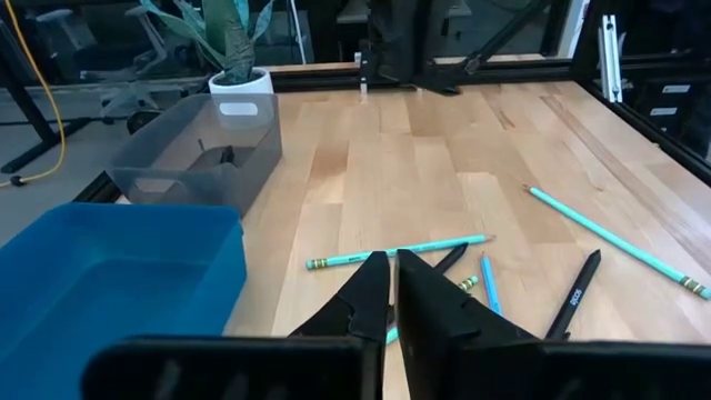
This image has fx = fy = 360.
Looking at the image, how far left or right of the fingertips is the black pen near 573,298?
16.5 centimeters right.
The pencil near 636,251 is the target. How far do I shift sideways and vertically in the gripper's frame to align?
24.7 centimeters right, 10.0 centimeters down.
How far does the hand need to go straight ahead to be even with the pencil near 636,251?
20.1 centimeters.
